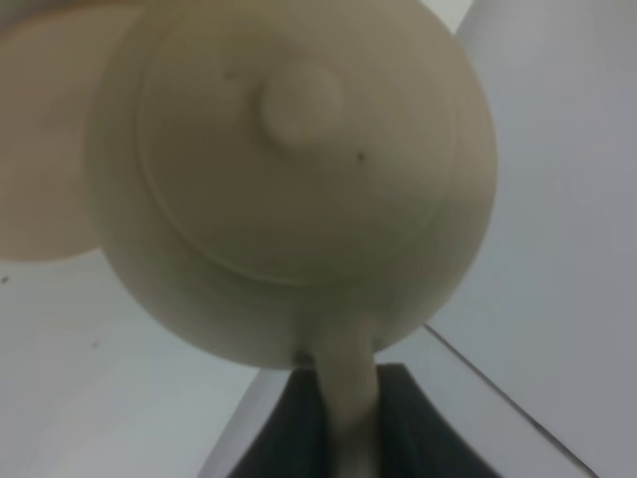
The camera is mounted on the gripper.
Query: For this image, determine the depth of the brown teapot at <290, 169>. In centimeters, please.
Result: 11.9 centimeters.
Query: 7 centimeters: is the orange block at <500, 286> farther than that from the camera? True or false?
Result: I can't find the orange block in this picture.
